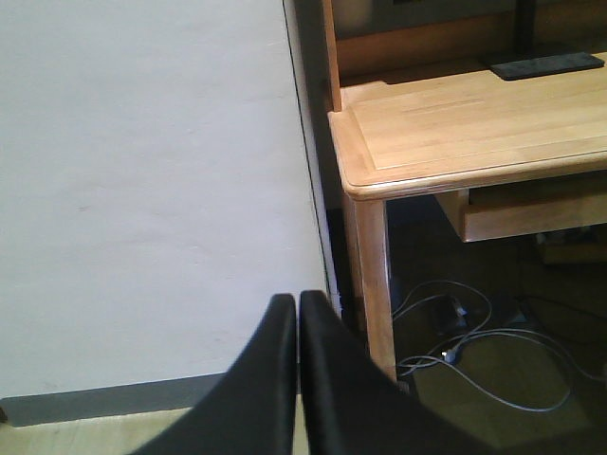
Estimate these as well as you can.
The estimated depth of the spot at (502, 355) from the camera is 1.256 metres.
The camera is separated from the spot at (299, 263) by 1.015 metres.
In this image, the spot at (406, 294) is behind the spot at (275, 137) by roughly 0.647 metres.
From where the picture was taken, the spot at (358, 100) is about 0.892 metres away.
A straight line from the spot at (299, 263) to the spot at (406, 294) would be 0.631 metres long.
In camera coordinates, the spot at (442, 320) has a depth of 1.372 metres.
